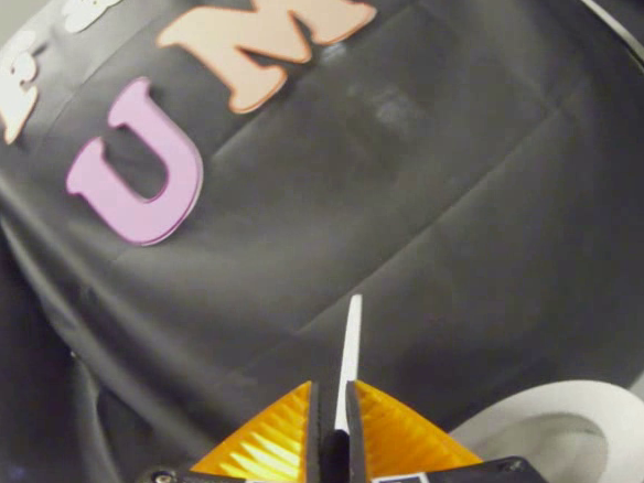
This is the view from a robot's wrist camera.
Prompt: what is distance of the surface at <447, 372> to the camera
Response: About 53.9cm.

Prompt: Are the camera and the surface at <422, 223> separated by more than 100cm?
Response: No.

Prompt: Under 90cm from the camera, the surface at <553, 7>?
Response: Yes.

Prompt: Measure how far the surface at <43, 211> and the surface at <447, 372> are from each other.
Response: About 101.6cm.

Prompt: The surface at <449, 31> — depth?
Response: About 49.5cm.

